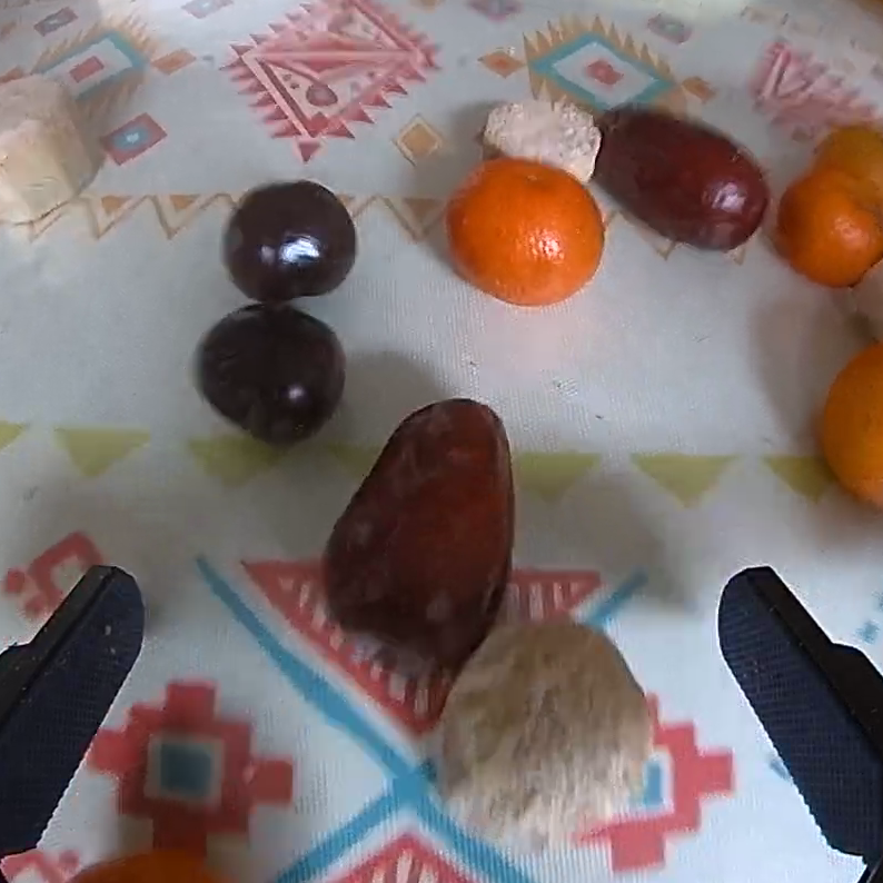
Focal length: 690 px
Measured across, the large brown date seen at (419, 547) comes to 2.6cm.
